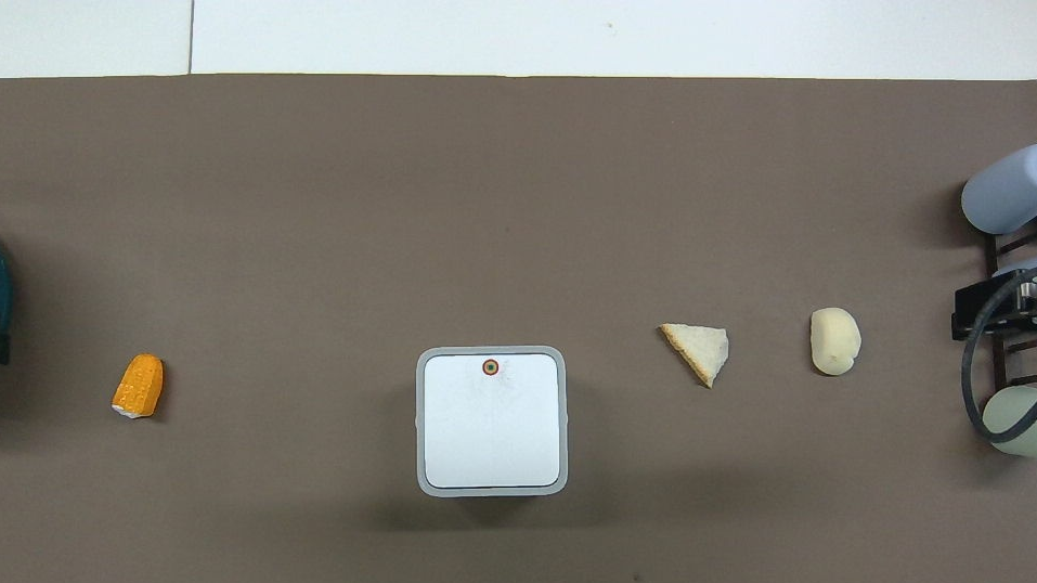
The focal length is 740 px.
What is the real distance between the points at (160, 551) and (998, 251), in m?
1.018
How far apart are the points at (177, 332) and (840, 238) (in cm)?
78.6
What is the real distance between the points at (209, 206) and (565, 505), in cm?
54.7
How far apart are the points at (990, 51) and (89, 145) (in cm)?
109.8
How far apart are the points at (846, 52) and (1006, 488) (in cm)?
54.9
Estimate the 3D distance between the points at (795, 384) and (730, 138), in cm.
30.4
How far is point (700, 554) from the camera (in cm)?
84.0
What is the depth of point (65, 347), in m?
0.860
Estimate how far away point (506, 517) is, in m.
0.842
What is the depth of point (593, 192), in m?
0.883
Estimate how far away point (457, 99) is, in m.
0.893
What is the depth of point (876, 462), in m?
0.847
